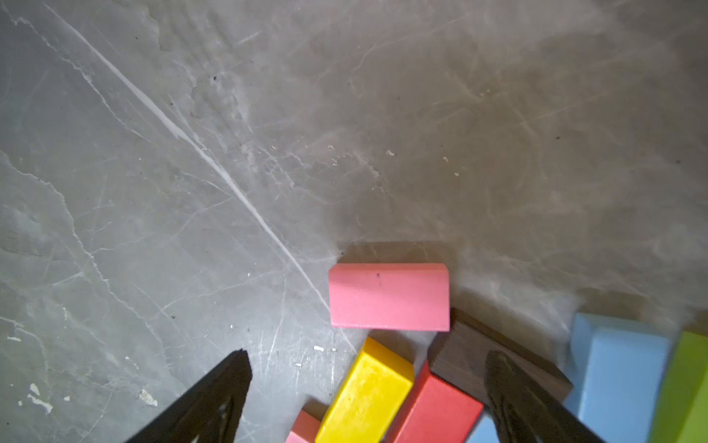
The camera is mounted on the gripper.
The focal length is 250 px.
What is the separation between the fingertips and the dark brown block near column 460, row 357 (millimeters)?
Approx. 59 millimeters.
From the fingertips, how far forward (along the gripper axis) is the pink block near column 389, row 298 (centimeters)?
Approx. 3.6 centimeters.
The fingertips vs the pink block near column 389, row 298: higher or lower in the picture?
Lower.
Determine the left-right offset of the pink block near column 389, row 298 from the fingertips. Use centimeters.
1.4 centimeters right.
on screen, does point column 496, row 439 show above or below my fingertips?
Below.
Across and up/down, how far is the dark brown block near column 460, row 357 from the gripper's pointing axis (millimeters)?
49 millimeters right; 25 millimeters down.
